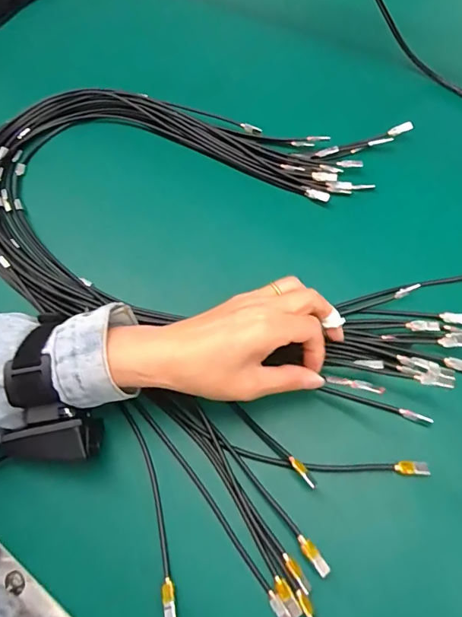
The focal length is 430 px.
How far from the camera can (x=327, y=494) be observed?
0.339m

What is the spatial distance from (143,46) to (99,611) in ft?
3.148

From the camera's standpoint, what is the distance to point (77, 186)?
49.6cm

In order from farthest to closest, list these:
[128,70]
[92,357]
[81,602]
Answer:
1. [128,70]
2. [81,602]
3. [92,357]

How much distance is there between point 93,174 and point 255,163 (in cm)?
19.5

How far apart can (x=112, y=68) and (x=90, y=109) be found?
53.2cm

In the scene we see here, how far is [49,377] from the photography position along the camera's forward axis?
30.9 centimetres

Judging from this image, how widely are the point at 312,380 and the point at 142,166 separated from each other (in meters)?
0.323

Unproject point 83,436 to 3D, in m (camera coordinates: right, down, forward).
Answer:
(-0.103, 0.087, 0.322)

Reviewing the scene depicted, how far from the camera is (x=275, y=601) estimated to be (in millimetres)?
314

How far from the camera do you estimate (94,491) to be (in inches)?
14.22

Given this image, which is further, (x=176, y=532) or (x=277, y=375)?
(x=176, y=532)

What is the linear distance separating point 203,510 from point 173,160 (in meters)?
0.353

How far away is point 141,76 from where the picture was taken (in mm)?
972

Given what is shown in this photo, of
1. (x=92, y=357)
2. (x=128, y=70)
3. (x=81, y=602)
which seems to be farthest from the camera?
(x=128, y=70)

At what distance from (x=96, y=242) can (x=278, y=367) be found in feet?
1.073

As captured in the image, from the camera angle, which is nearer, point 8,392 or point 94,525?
point 8,392

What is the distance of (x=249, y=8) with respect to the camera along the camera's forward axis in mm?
885

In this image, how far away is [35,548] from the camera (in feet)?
1.144

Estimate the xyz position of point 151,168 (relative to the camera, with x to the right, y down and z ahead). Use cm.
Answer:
(-9.4, -16.7, 49.3)

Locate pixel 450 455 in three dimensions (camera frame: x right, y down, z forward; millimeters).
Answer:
(160, 104, 332)

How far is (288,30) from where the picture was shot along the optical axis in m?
0.969

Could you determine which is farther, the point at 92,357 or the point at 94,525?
the point at 94,525
